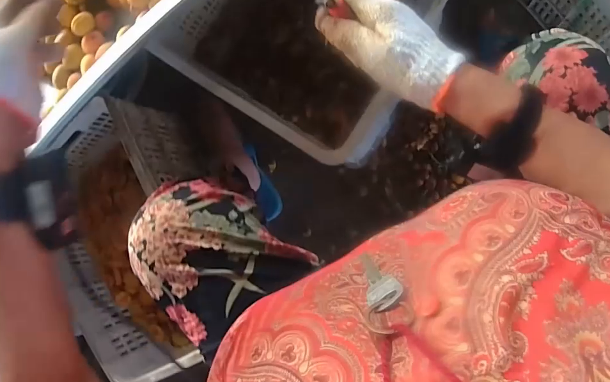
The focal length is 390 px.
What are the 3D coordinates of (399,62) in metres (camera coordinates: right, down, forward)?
(0.071, -0.095, 0.276)

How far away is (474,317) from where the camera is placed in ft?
0.620

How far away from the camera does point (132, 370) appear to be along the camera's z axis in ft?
2.386

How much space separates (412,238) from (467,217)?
0.040m

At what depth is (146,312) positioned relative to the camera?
2.655 ft

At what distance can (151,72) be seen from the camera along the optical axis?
97.5cm

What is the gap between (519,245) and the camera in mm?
203

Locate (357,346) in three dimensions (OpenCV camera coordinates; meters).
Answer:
(0.031, 0.093, 0.219)

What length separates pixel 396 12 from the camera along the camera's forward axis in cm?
27.9

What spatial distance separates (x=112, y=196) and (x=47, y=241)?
0.693 m

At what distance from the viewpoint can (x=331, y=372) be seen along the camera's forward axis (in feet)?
0.697

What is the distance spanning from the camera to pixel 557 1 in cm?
60.9

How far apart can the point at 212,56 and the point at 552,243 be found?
83.8 centimetres

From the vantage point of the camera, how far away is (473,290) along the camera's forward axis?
0.200 meters

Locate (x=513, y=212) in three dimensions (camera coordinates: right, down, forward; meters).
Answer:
(0.131, 0.017, 0.222)
